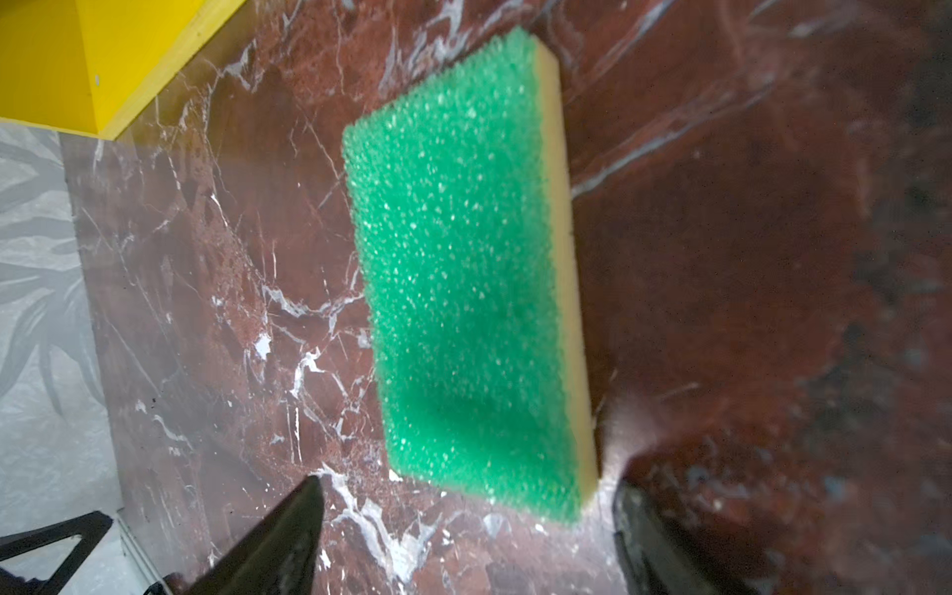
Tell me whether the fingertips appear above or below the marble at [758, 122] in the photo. below
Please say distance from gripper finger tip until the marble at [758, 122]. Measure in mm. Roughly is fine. 109 millimeters
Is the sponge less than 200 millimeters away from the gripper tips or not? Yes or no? yes
